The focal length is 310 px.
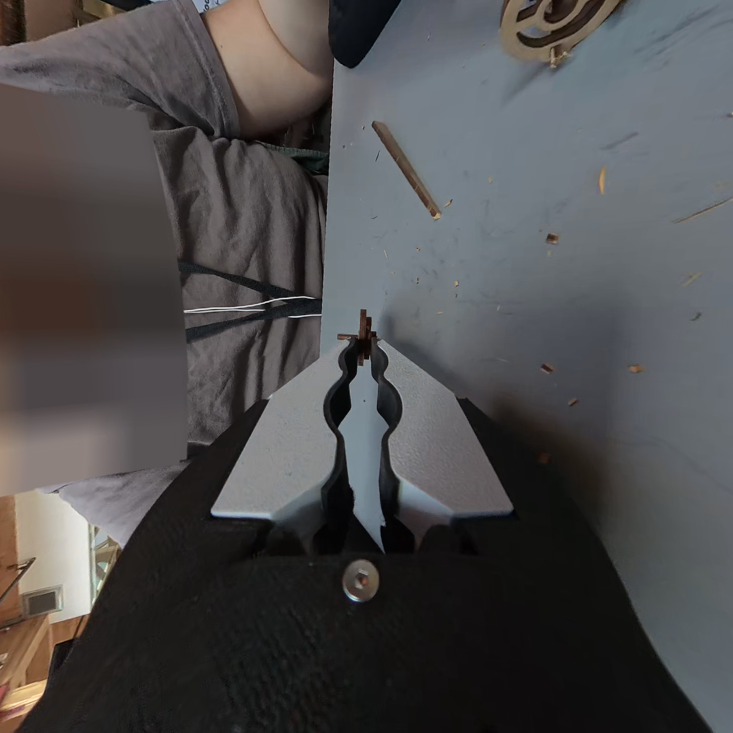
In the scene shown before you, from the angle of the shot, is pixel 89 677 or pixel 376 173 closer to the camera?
pixel 89 677

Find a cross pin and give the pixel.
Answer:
(362,335)

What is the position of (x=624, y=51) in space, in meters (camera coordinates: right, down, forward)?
(0.067, -0.082, 0.080)

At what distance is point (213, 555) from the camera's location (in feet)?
0.187

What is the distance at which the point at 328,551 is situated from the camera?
0.196m

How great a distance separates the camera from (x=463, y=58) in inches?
5.19

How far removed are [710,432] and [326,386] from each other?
9.4cm

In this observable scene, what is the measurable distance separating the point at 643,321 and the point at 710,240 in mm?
20

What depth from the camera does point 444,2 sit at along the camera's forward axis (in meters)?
0.143

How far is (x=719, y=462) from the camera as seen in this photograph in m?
0.065

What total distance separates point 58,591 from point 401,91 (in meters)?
6.224

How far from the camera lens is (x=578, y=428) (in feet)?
0.292

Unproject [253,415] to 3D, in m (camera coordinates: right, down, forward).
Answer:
(-0.033, 0.014, 0.089)

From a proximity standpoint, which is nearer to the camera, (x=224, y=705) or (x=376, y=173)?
(x=224, y=705)

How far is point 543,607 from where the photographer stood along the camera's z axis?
47mm

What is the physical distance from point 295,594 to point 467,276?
0.121 m

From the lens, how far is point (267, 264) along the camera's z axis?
319mm

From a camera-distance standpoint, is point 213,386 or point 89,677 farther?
point 213,386
